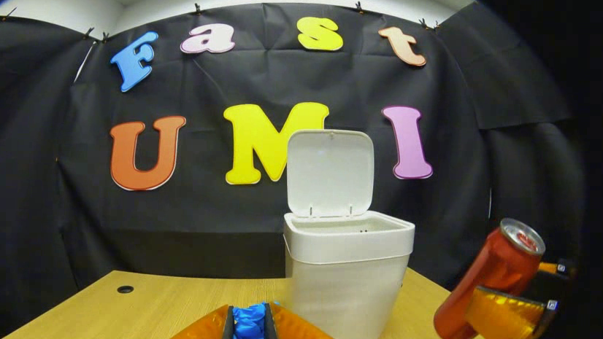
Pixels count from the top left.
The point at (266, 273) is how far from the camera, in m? 0.617 m
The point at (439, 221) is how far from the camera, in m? 0.758 m
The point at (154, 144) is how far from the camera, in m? 0.654 m
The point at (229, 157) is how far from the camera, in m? 0.698 m
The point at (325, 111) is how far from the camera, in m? 0.780 m
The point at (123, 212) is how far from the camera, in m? 0.583 m
